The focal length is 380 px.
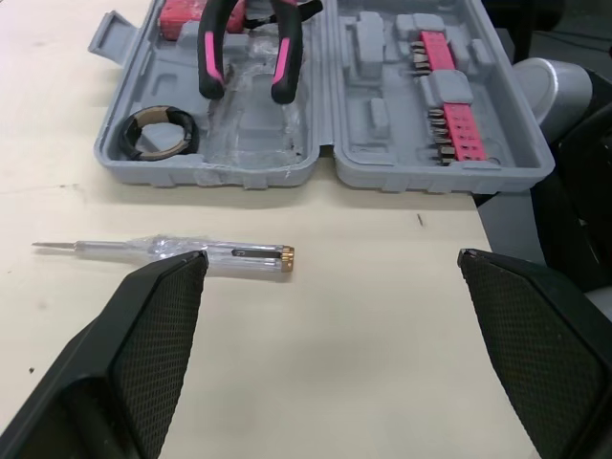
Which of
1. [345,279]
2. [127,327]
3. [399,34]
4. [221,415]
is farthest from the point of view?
[399,34]

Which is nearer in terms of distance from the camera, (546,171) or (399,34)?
(546,171)

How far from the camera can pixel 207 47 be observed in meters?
0.201

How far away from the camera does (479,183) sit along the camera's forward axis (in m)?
0.200

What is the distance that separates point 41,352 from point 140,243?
0.212 feet

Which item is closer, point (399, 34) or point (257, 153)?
point (257, 153)

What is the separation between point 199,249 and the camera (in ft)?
0.625

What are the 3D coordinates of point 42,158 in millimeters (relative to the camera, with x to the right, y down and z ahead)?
(-160, -44, 227)

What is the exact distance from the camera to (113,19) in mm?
241

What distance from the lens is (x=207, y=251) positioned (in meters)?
0.189

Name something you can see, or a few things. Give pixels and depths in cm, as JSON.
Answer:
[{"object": "tape roll", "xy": [157, 133], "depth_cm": 21.5}]

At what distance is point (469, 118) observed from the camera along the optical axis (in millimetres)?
221

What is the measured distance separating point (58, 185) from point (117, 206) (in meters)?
0.040

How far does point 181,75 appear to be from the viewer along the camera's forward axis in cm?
24.7

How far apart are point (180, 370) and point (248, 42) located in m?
0.244

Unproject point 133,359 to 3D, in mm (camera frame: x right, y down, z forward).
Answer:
(-28, 21, 61)

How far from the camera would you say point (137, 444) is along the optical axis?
6.3 centimetres

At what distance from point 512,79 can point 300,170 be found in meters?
0.154
